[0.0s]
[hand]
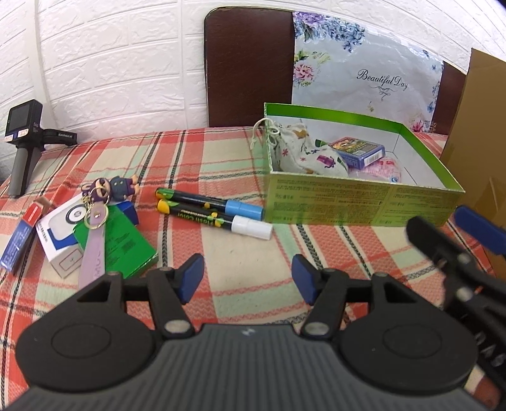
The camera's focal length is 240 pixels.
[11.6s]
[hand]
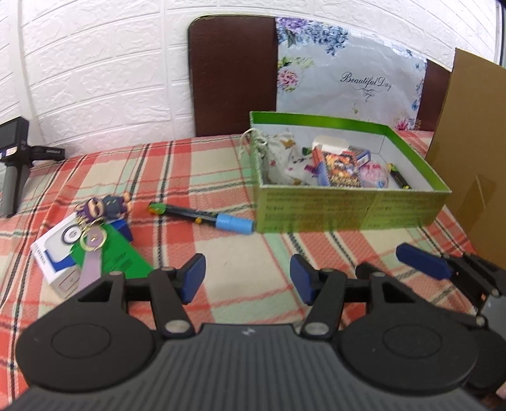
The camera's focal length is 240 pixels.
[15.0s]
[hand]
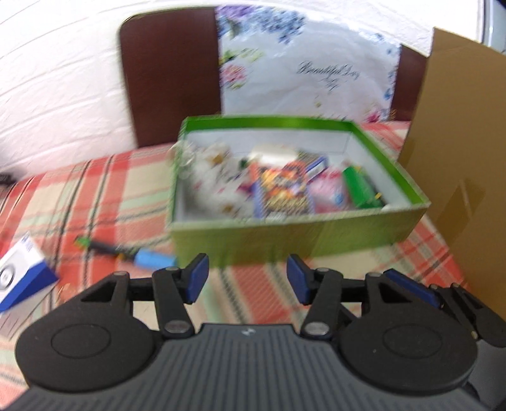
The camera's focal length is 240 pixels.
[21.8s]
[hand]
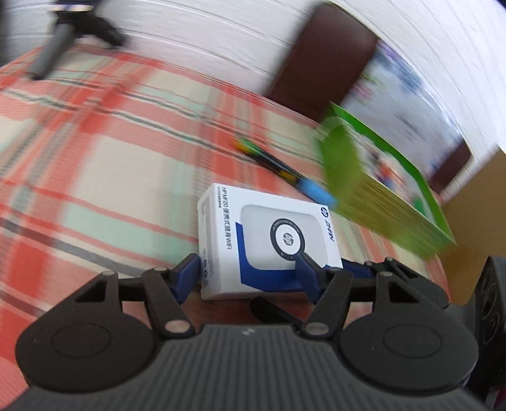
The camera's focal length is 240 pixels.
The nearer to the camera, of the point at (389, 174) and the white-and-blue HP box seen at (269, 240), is the white-and-blue HP box seen at (269, 240).
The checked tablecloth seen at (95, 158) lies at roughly 17.4 cm from the camera.
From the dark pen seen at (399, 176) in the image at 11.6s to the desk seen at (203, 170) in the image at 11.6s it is 34.0 cm.
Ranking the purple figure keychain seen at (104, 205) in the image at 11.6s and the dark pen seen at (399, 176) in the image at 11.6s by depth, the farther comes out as the dark pen.
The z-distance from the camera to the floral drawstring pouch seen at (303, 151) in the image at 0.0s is 29.0 cm.
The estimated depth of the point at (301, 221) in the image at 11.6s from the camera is 26.1 cm.
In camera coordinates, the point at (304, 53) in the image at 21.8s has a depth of 38.4 cm.
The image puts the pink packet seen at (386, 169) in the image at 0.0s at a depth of 29.3 cm.
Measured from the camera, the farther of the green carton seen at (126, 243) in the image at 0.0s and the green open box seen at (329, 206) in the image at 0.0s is the green open box.
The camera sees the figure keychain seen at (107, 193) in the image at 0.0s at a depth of 22.1 cm.
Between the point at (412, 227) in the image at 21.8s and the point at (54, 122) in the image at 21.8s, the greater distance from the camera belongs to the point at (412, 227) in the image at 21.8s.
